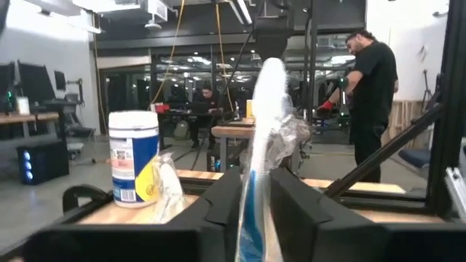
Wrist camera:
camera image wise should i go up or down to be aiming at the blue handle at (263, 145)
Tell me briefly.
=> Camera frame says up.
